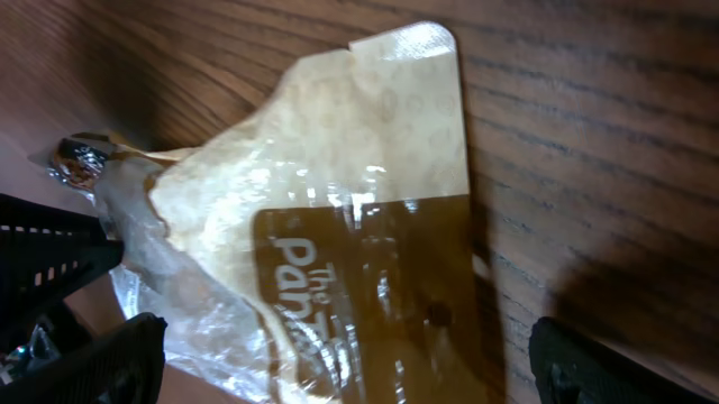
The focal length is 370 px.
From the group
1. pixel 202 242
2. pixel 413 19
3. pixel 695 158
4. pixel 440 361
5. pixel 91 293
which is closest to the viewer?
pixel 695 158

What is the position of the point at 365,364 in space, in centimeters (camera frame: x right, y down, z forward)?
(0.3, 5.7, 12.6)

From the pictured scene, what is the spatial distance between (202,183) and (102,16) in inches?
4.61

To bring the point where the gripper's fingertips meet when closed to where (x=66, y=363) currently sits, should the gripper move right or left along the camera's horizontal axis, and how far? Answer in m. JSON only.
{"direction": "left", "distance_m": 0.053}

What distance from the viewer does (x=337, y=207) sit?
11.9cm

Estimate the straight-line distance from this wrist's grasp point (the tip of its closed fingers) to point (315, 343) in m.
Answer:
0.05

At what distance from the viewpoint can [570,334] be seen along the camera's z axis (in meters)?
0.08

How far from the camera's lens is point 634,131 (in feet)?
0.25

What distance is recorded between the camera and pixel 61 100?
242mm

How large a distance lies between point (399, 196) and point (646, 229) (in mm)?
60

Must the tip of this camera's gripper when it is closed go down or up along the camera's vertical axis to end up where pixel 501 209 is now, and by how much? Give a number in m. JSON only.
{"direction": "up", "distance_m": 0.032}

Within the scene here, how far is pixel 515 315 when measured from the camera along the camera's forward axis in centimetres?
10.5

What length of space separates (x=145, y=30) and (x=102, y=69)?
0.179ft

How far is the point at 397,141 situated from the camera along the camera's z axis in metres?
0.11

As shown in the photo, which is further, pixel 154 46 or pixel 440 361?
pixel 154 46

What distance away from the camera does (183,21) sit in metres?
0.15

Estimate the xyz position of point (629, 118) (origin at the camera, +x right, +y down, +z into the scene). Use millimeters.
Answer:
(58, -17, 76)

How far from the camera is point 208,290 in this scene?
0.510 ft

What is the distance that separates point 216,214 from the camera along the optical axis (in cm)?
14.0

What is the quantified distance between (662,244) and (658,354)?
29 millimetres

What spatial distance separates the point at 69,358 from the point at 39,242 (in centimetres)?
12.2

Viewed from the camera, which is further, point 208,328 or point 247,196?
point 208,328

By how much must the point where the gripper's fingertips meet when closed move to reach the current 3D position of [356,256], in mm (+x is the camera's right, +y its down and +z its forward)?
(0, -16, 25)

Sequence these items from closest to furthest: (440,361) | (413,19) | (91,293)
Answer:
(413,19), (440,361), (91,293)

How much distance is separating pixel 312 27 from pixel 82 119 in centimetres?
20.3

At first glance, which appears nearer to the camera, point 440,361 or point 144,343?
point 144,343

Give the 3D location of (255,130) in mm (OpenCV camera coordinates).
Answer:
(-35, -24, 128)
